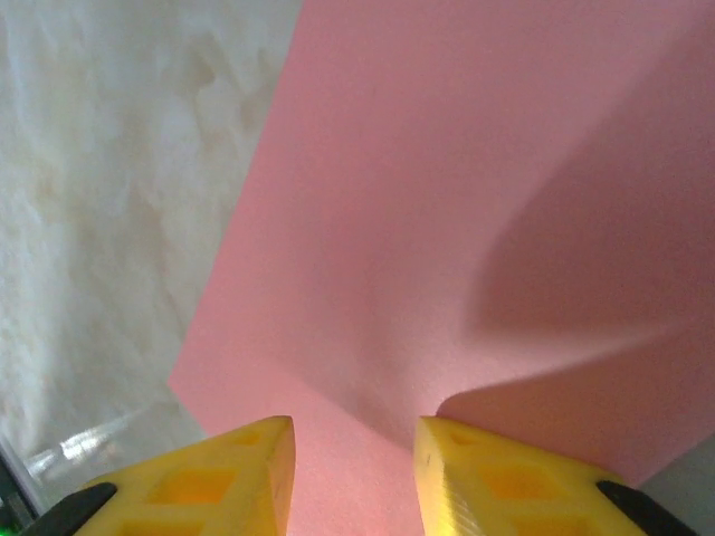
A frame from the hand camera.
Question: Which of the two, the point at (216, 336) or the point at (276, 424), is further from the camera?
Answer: the point at (216, 336)

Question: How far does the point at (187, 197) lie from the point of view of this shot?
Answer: 0.127 metres

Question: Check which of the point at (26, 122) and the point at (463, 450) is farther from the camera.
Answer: the point at (26, 122)

